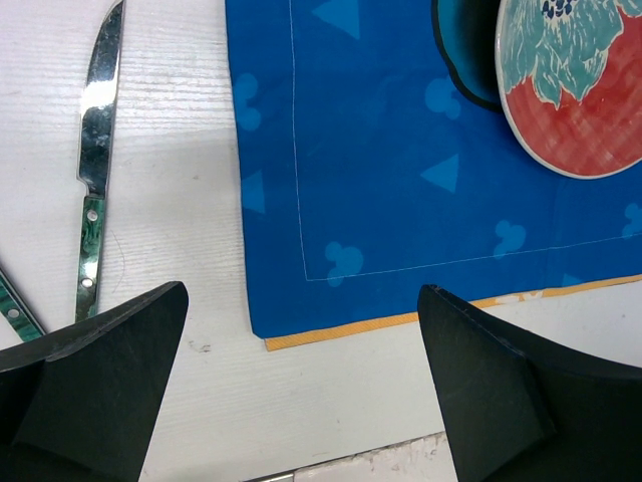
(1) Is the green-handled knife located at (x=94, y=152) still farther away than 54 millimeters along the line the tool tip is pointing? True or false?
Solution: True.
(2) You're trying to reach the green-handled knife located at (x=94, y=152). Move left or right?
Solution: Left.
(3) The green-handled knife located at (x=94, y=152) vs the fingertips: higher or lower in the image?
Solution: Higher.
